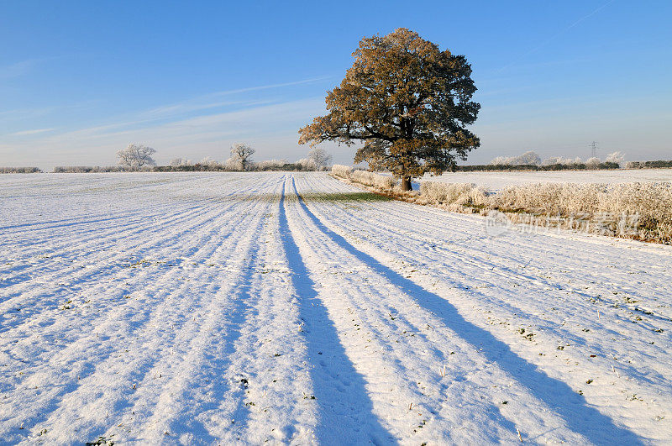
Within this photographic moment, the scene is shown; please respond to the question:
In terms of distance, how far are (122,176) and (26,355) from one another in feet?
210

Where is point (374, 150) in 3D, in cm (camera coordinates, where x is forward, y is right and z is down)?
(2462, 276, -521)

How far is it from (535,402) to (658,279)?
5.11 m

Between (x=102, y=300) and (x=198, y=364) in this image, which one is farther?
(x=102, y=300)

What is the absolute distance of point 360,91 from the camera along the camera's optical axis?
2217cm

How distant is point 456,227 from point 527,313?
767cm

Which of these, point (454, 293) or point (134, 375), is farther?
point (454, 293)

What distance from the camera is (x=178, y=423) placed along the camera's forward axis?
2.61m

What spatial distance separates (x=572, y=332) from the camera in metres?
4.09

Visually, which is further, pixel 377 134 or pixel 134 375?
pixel 377 134

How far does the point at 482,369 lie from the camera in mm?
3375

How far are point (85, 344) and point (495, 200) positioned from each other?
54.2 ft

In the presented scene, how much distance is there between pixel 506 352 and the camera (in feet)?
12.1

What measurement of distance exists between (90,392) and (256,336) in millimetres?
1648

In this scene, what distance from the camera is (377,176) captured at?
33.9 metres

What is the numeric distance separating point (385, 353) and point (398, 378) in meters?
0.46

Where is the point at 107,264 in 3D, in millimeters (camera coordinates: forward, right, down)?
(7051, -4726, 850)

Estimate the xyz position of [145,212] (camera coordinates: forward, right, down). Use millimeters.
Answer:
(16469, -9176, -486)

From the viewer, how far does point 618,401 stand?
2.90m

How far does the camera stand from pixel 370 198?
23734 millimetres

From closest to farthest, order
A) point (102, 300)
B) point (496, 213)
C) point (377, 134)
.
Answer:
point (102, 300)
point (496, 213)
point (377, 134)

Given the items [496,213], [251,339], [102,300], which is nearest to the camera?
[251,339]

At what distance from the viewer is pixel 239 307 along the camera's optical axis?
500 cm
